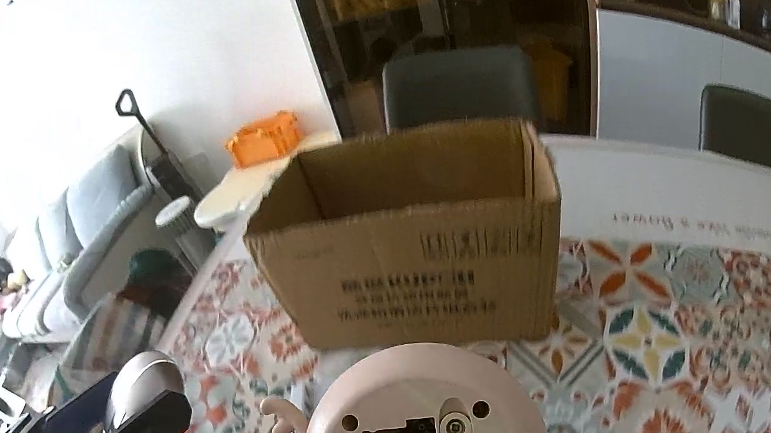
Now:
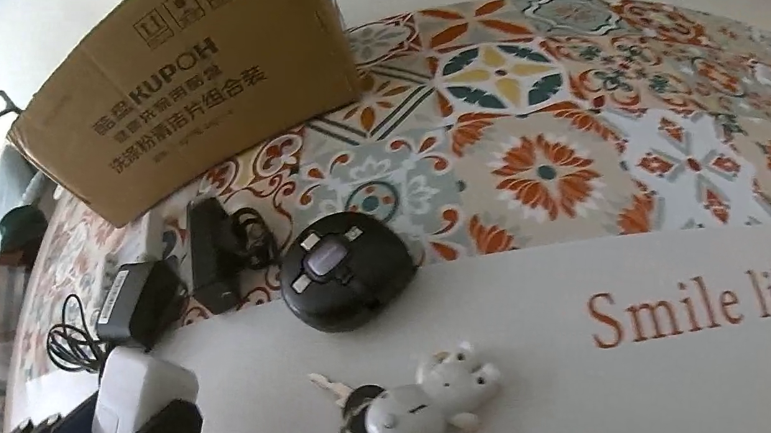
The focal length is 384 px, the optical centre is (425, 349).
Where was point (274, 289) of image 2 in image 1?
out of view
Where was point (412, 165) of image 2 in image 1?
[588, 418]
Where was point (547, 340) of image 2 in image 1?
out of view
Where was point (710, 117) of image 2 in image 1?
[770, 391]
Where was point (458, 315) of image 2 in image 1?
out of view
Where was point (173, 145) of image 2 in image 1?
[404, 328]
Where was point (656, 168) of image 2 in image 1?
out of view
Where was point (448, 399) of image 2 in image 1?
out of view
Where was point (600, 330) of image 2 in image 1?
out of view
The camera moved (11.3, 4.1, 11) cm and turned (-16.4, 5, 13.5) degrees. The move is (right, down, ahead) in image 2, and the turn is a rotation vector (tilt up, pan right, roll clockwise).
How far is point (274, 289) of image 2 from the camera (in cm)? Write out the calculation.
In image 1: out of view, so can't triangulate
Estimated depth ≈ 18.6 cm
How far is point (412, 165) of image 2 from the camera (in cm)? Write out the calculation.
In image 1: (588, 418)
Lens distortion: too large to triangulate
Estimated depth ≈ 19.0 cm
